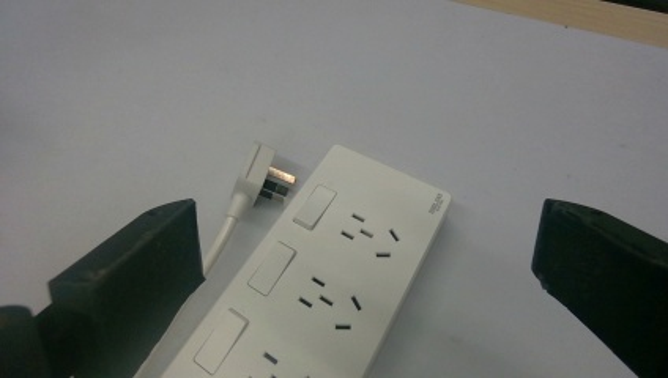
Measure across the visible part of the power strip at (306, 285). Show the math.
Real size: about 8.4 cm
Opposite edges: (257, 249), (382, 342)
Size in pixels = sqrt((382 - 257)^2 + (342 - 249)^2) = 156 px
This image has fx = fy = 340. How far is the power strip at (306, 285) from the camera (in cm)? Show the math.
Depth = focal length * real size / size in pixels = 340 * 8.4 / 156 = 18.3 cm
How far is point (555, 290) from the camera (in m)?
0.084
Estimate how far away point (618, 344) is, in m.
0.070
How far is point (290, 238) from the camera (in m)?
0.198
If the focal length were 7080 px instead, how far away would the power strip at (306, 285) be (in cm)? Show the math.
Depth = focal length * real size / size in pixels = 7080 * 8.4 / 156 = 381.2 cm
